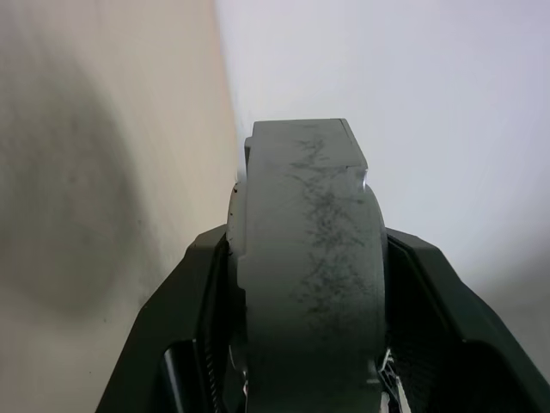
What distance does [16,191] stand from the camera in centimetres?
10.5

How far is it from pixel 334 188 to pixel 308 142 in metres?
0.021

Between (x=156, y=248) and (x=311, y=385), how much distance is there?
0.167 m

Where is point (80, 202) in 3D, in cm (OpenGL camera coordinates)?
(-8.0, 0.2, -13.8)

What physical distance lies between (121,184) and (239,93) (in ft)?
1.753

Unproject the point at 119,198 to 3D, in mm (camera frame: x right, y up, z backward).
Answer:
(-80, 5, -173)

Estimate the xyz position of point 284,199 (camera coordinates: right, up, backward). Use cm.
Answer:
(0.2, 0.2, -7.7)

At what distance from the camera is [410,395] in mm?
70

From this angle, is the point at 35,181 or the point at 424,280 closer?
the point at 424,280

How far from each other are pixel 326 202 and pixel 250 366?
3.8 cm

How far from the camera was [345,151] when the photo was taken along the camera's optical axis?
0.291 feet

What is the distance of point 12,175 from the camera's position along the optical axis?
104mm

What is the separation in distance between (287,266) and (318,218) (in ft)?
0.041

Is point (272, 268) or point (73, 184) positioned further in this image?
point (73, 184)

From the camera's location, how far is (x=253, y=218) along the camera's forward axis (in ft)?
0.242

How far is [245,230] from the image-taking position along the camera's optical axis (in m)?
0.074

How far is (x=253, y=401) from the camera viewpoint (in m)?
0.068

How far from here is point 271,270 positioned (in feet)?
0.227

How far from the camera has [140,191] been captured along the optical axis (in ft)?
0.651
